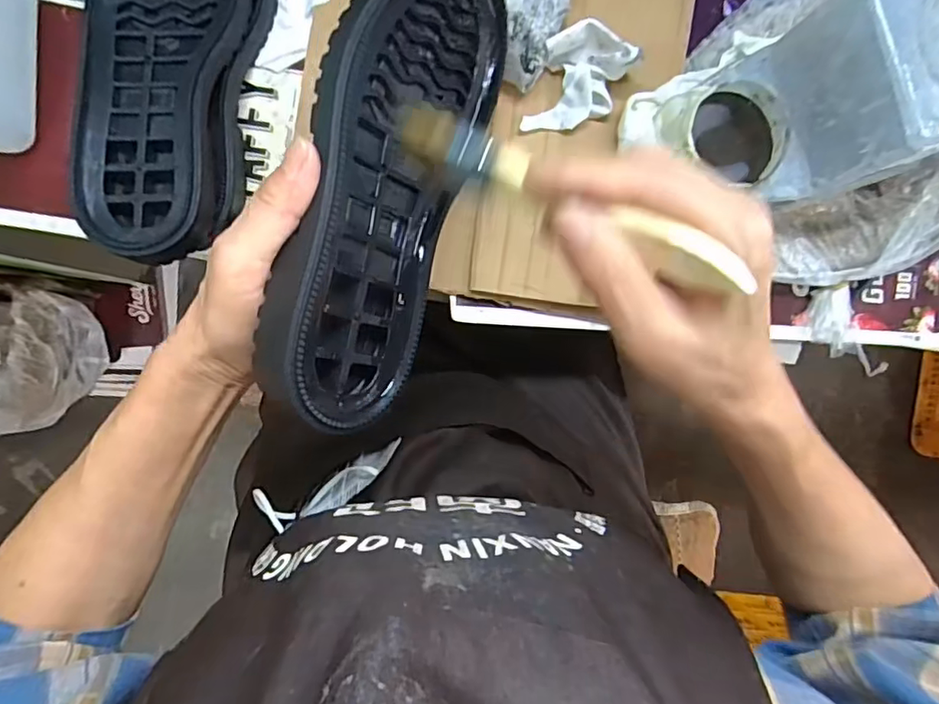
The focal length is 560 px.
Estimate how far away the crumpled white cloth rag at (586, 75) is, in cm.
35.9
